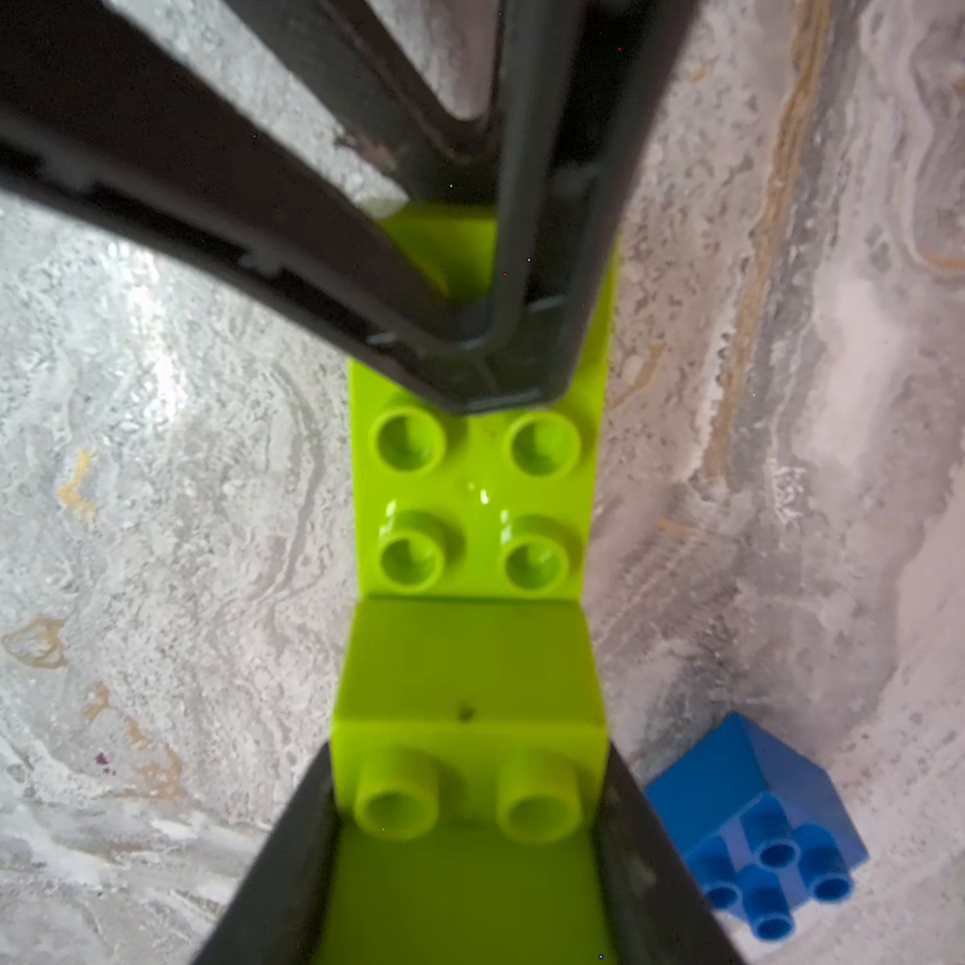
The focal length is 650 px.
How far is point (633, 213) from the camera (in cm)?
10.8
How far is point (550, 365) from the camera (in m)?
0.07
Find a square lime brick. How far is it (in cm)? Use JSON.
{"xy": [471, 724], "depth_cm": 7.5}
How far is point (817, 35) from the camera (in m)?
0.10
